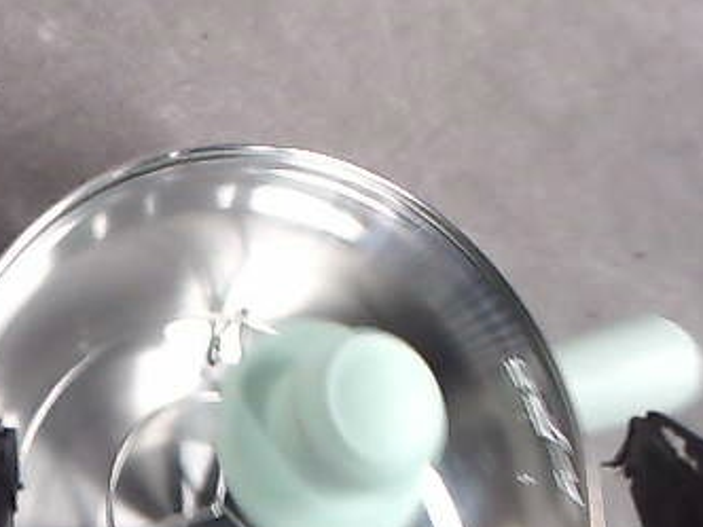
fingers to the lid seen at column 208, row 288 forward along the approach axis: 117 millimetres
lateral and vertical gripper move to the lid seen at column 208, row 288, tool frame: left: 31 millimetres / down: 32 millimetres
